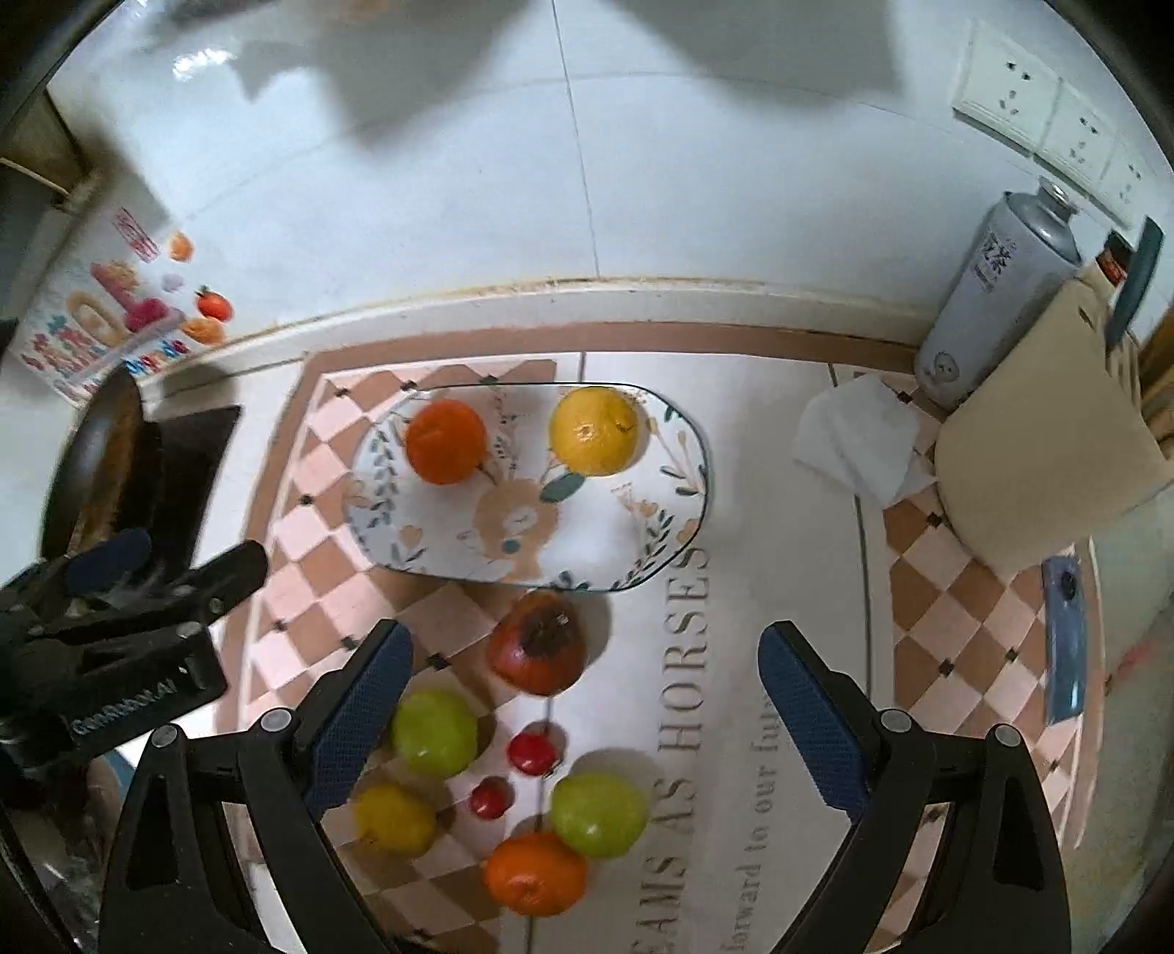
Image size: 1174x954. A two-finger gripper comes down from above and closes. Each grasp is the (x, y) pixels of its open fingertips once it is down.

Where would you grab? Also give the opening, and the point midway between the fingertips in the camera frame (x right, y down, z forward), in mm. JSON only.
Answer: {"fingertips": [[469, 774], [514, 824]], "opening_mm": 47, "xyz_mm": [-64, 207, 258]}

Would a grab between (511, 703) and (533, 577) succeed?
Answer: Yes

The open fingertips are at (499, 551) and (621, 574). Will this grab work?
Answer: No

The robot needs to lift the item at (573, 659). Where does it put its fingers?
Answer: [[526, 710], [567, 580]]

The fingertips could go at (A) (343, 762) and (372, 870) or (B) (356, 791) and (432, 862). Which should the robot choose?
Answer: B

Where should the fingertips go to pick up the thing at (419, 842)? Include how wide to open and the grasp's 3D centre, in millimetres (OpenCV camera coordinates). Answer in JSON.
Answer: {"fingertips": [[385, 762], [414, 874]], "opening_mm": 90, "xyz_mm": [-128, 223, 237]}

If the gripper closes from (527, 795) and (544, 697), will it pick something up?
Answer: No

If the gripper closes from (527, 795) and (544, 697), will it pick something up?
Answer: No

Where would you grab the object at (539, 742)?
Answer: [[511, 720], [561, 784]]

